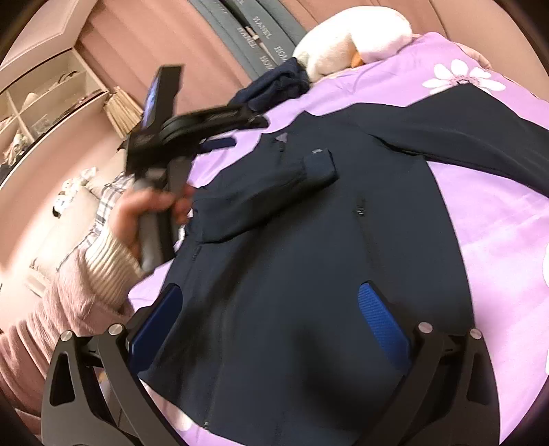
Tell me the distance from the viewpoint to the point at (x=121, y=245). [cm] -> About 16.4 centimetres
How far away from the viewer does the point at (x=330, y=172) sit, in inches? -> About 11.6 inches
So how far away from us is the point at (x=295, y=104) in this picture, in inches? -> About 23.8 inches
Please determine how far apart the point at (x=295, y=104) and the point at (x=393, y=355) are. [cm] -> About 69.6 centimetres
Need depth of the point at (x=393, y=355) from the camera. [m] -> About 0.065 metres
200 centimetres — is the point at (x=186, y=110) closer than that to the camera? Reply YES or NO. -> YES
